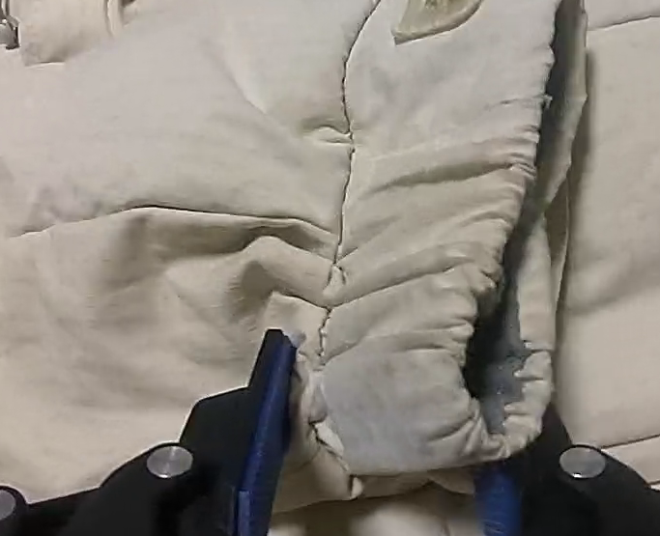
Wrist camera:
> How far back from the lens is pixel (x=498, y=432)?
It's roughly 86 mm from the lens.
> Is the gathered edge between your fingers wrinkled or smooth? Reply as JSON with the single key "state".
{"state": "wrinkled"}
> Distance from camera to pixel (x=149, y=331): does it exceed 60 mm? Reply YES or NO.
YES.
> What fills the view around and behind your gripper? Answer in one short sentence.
Off-white cloth with seams and folds fills the view.
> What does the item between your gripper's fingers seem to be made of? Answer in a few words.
Woven fabric
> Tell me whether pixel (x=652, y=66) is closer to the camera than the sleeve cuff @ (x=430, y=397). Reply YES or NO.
NO.
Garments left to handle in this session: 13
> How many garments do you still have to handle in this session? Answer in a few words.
13 garments
